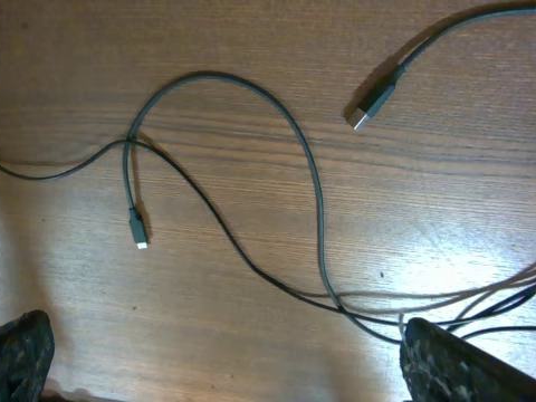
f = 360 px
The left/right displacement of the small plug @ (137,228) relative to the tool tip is 8.4 centimeters left.
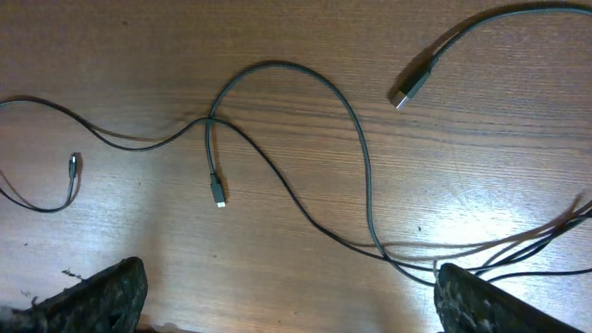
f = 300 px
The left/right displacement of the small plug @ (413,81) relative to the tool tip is 10.0 centimeters right.
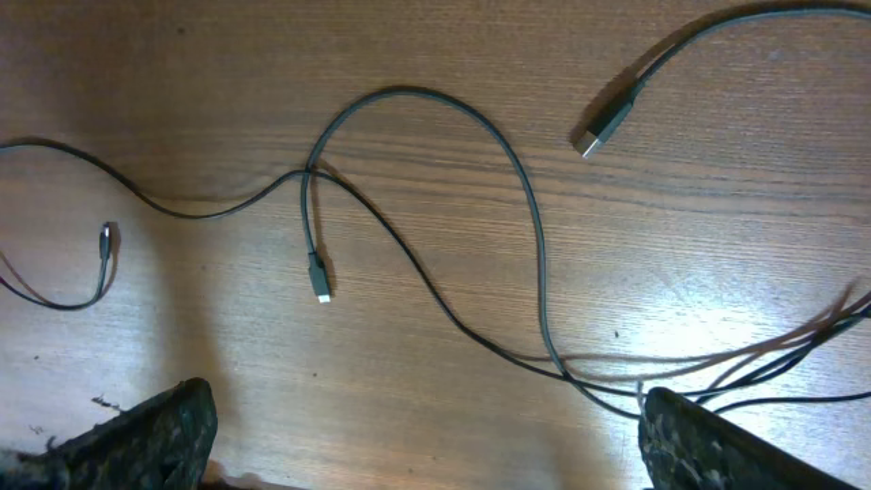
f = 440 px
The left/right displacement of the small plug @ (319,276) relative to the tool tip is 8.4 centimeters left.
